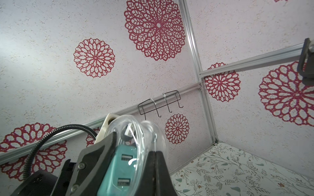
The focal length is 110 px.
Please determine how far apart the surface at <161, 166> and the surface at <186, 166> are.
624 mm

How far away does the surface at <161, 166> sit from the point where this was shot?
75 mm

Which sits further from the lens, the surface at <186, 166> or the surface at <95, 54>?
the surface at <186, 166>

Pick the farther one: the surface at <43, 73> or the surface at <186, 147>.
the surface at <186, 147>

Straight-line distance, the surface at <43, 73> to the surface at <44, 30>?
163 mm

